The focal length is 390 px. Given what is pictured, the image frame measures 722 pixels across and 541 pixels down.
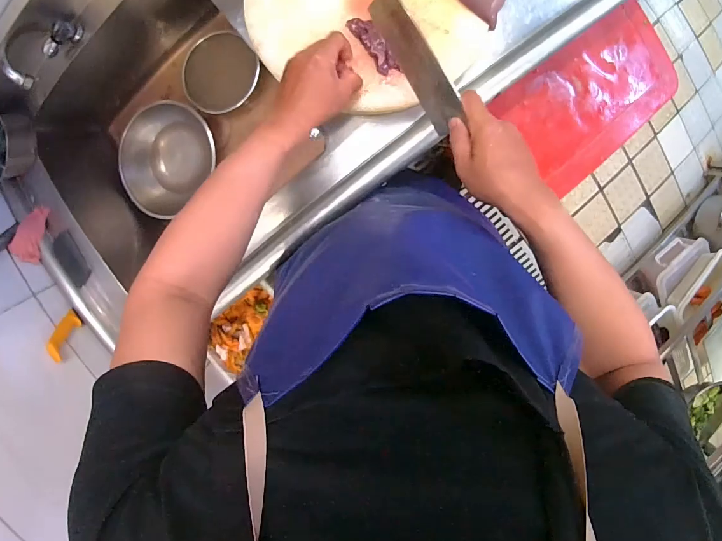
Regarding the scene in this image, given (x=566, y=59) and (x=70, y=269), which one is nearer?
(x=70, y=269)

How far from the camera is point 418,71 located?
0.422 m

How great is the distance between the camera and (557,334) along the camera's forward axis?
265mm

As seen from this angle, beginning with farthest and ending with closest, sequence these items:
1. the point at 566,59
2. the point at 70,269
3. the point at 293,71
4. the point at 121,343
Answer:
1. the point at 566,59
2. the point at 70,269
3. the point at 293,71
4. the point at 121,343

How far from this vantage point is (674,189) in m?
1.361

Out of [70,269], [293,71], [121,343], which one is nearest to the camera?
[121,343]

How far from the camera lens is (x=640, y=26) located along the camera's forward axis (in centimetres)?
70.0

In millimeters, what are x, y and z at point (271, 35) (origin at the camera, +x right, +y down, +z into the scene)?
(-131, -328, 472)

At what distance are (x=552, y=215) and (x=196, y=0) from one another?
917mm

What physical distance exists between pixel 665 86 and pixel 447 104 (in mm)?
900

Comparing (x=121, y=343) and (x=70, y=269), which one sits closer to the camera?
(x=121, y=343)

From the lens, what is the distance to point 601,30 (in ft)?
2.362

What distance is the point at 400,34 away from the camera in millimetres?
398

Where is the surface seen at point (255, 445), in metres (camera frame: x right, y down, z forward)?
(-0.056, 0.095, 0.190)

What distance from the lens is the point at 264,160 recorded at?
40.9 cm

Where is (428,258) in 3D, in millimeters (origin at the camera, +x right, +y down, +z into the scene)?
(48, -9, 282)

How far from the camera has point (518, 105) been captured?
802 millimetres

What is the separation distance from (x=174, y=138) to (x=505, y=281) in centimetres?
92.2

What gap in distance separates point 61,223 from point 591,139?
49.20 inches

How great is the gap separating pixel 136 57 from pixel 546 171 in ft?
3.556

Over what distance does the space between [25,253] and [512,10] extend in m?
1.057

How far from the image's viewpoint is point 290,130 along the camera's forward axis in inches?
16.60
